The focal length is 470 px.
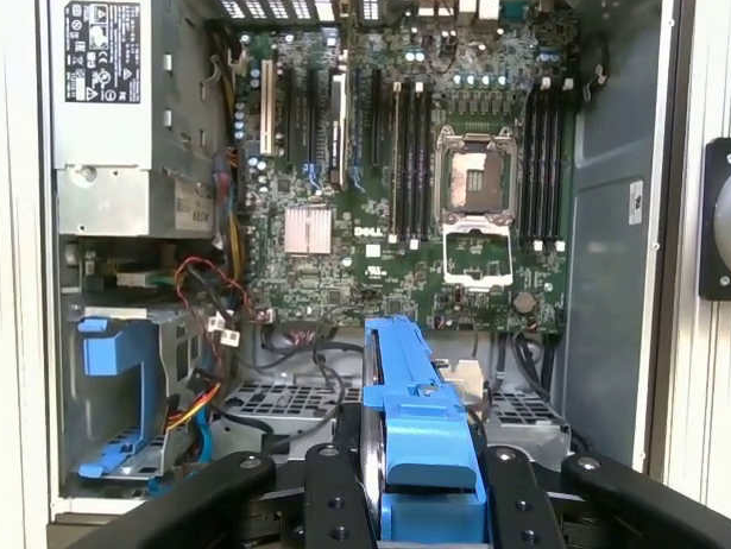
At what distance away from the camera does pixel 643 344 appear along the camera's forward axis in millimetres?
312

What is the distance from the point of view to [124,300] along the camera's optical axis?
34.3 cm

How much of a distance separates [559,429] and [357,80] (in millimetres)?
357

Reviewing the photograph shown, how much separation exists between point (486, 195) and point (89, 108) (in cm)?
33.0

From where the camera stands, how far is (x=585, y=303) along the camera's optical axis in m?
0.414

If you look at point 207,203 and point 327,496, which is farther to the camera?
point 207,203

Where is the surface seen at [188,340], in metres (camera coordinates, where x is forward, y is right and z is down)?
(0.374, -0.141, 0.053)

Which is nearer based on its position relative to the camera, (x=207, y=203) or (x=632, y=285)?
(x=632, y=285)

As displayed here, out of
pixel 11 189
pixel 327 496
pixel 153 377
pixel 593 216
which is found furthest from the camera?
pixel 11 189

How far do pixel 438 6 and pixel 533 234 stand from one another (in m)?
0.226

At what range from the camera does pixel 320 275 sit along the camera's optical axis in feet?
1.499

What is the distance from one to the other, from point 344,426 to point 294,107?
388 millimetres

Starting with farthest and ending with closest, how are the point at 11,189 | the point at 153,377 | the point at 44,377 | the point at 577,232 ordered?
the point at 11,189 → the point at 577,232 → the point at 153,377 → the point at 44,377

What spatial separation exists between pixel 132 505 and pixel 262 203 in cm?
27.1

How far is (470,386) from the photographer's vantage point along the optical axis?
37.6 cm

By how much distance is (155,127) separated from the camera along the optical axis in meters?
0.313

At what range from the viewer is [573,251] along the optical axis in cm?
44.5

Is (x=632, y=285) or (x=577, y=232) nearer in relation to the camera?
(x=632, y=285)

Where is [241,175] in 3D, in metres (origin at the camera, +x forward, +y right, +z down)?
(0.444, -0.116, -0.093)

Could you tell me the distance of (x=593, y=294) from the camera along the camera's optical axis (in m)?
0.398

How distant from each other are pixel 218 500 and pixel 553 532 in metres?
0.062

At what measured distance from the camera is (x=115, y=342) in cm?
32.5

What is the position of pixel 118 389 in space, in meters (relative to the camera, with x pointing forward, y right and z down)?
(0.389, -0.207, 0.096)
